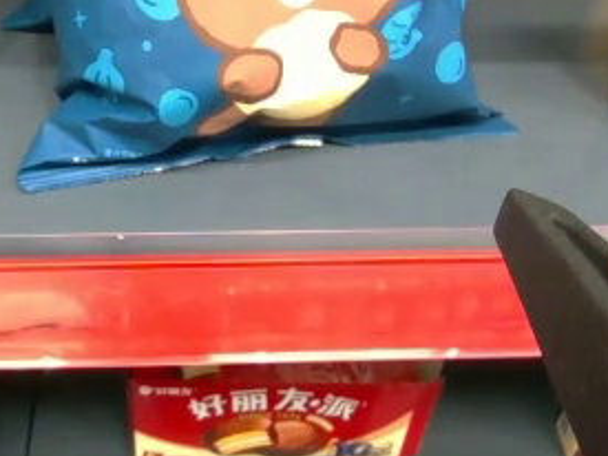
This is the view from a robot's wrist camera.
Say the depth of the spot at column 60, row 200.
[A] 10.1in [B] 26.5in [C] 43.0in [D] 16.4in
A
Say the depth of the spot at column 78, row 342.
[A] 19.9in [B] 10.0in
B
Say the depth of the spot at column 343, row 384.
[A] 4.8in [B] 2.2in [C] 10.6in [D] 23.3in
D
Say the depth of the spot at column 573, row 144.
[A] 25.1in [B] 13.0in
B
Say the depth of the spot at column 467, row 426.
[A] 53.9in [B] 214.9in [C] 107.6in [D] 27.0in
D
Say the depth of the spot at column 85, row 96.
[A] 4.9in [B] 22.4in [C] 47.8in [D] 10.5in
D
